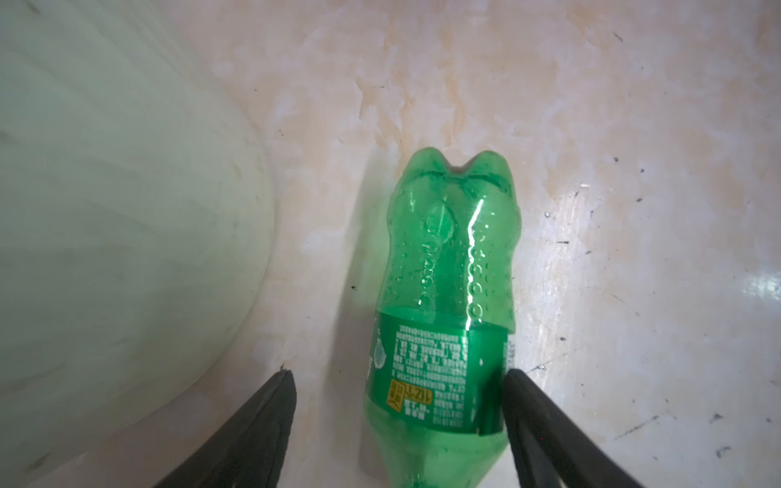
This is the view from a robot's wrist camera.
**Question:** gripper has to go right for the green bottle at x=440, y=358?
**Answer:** yes

